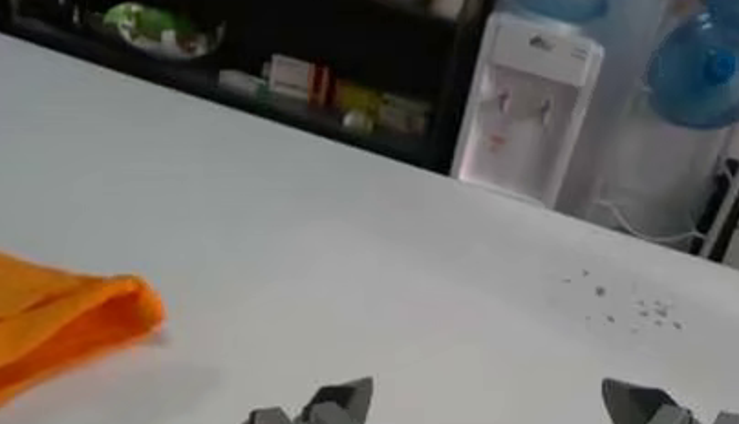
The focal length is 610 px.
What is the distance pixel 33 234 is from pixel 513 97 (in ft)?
4.123

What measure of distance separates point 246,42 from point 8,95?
150.4 centimetres

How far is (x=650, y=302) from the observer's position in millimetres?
503

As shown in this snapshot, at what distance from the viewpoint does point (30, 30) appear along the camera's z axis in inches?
79.60

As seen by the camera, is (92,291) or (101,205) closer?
(92,291)

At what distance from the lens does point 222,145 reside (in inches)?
25.29

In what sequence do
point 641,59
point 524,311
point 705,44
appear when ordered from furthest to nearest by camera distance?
1. point 641,59
2. point 705,44
3. point 524,311

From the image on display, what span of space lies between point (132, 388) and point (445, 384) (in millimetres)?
174

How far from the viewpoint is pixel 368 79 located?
198.3 cm

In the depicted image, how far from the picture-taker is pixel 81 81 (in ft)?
2.412

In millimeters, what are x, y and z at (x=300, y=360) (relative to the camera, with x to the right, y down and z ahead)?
(-40, 90, 369)

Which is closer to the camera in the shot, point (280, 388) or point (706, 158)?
point (280, 388)

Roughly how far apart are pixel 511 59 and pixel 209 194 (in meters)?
1.094

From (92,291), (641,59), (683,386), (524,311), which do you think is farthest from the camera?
(641,59)

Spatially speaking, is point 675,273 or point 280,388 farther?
point 675,273

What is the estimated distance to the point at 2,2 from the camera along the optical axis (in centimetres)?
195.5

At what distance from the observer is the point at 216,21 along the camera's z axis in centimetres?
210.8

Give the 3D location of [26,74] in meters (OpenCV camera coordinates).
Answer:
(-0.365, -0.147, 0.726)

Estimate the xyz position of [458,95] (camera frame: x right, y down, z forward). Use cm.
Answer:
(27.7, -35.5, 186.7)

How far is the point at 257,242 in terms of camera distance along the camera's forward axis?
486 mm

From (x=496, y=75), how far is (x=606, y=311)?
3.651 ft

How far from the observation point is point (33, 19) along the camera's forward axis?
6.954 ft

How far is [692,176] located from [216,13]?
159.6 centimetres
